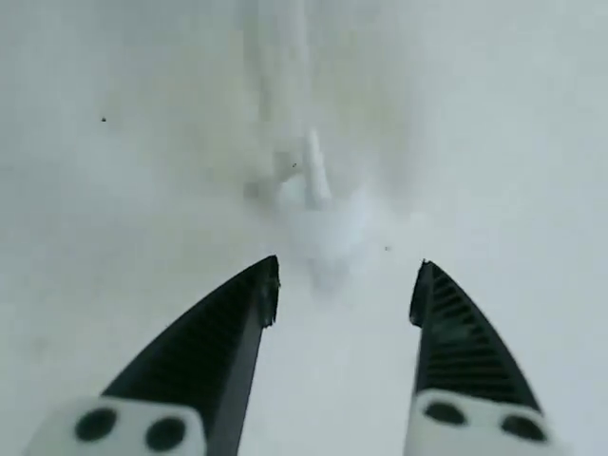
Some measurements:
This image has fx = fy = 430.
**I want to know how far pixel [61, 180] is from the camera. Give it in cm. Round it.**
Around 15 centimetres.

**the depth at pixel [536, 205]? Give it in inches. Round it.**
Around 6 inches.

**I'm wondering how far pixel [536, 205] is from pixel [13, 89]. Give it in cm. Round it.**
Around 18 centimetres.

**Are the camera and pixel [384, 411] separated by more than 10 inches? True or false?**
False.

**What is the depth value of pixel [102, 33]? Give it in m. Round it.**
Around 0.13 metres.

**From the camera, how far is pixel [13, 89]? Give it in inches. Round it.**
Around 5 inches.

